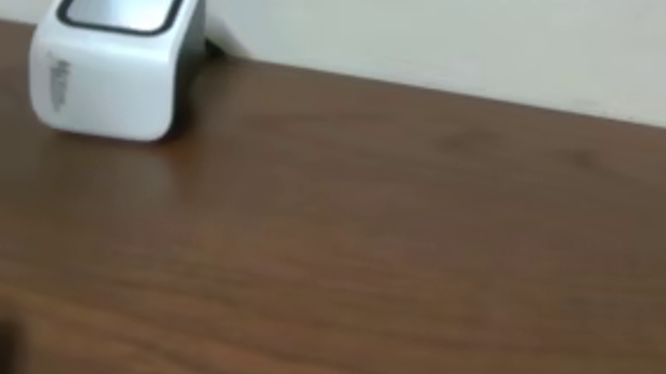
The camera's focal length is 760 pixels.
What's the z-distance of the spot at (533, 108) from the camera, in mm?
Answer:
601 mm.
What is the depth value of the spot at (96, 321), in mm?
Answer:
352 mm.
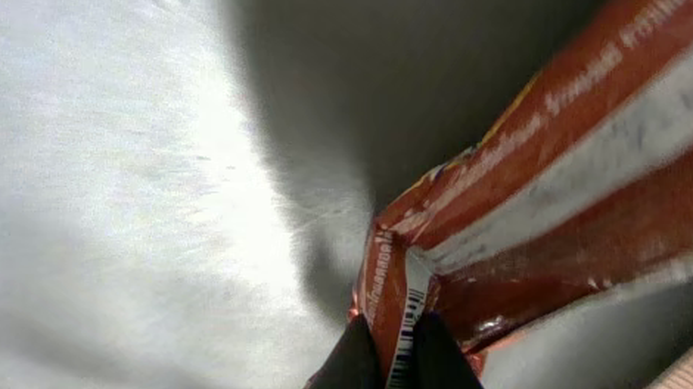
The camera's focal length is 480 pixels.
What's the z-distance of the spot at (453, 95) from the camera, in mm?
Answer:
80 mm.
What is the depth value of the spot at (89, 215), in mm?
Answer:
102 mm.
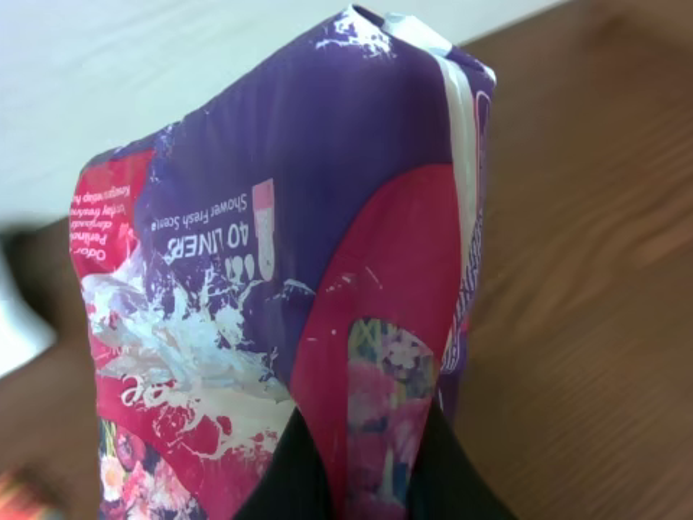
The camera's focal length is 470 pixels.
What's the z-distance of the spot at (419, 415) from the camera, in mm?
Answer:
64 mm.
What is the depth value of the spot at (377, 96), in mm?
Answer:
63 mm.
